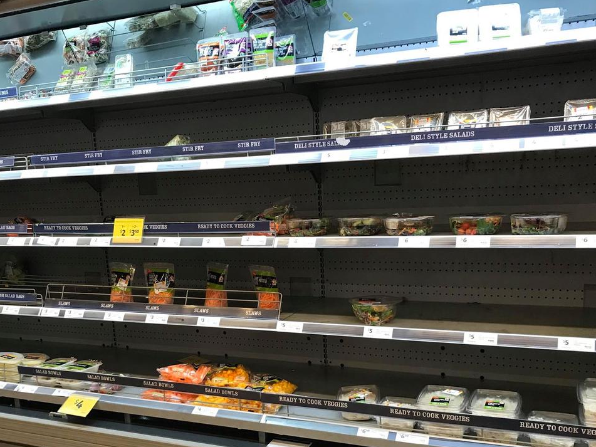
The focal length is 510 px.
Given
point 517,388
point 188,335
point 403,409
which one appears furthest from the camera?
point 188,335

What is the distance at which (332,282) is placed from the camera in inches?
99.6

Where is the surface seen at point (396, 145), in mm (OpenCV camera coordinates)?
(349, -278, 1860)

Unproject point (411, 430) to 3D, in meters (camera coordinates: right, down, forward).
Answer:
(0.41, 0.75, 1.90)

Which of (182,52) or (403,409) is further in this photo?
(182,52)

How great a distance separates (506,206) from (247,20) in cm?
141

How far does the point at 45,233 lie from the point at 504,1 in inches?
89.9

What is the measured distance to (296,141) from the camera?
199 centimetres

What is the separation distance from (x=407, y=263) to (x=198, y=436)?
1209 millimetres

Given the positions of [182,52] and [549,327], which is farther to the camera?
[182,52]

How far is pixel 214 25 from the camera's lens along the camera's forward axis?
249 cm

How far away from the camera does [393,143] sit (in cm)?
186

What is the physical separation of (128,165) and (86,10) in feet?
2.41

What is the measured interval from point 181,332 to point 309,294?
2.55 feet

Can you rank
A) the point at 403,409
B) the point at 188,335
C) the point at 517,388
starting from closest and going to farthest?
the point at 403,409, the point at 517,388, the point at 188,335

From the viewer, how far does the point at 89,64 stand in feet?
8.37

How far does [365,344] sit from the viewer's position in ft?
8.16

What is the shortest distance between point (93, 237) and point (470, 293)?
1719 millimetres

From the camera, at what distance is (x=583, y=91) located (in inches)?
82.8

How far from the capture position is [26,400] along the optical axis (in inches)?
99.6

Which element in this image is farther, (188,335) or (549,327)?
(188,335)

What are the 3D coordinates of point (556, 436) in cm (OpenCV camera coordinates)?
(84, 69, 173)

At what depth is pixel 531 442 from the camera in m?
1.79
